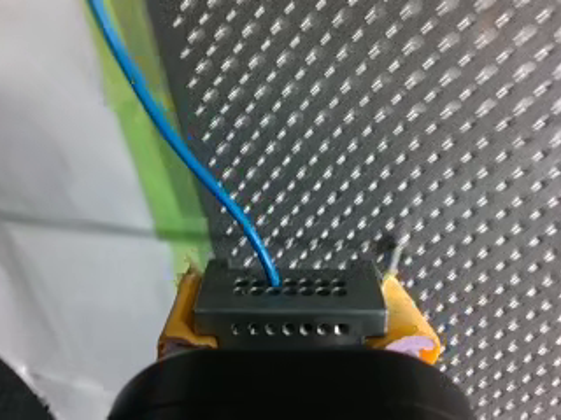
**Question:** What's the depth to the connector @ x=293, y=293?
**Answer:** Seen from the camera, the connector @ x=293, y=293 lies at a depth of 11.8 cm.

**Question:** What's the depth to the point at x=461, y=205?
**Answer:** Seen from the camera, the point at x=461, y=205 lies at a depth of 34.7 cm.

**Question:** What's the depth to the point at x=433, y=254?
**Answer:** Seen from the camera, the point at x=433, y=254 lies at a depth of 37.1 cm.

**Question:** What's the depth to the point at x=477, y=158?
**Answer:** Seen from the camera, the point at x=477, y=158 lies at a depth of 32.9 cm.

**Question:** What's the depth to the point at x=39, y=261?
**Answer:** Seen from the camera, the point at x=39, y=261 lies at a depth of 53.8 cm.

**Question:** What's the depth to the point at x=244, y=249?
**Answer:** Seen from the camera, the point at x=244, y=249 lies at a depth of 42.7 cm.

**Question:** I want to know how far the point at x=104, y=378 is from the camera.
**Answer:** The point at x=104, y=378 has a depth from the camera of 60.6 cm.

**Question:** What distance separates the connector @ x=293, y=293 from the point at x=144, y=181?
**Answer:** The direct distance between the connector @ x=293, y=293 and the point at x=144, y=181 works out to 33.4 cm.

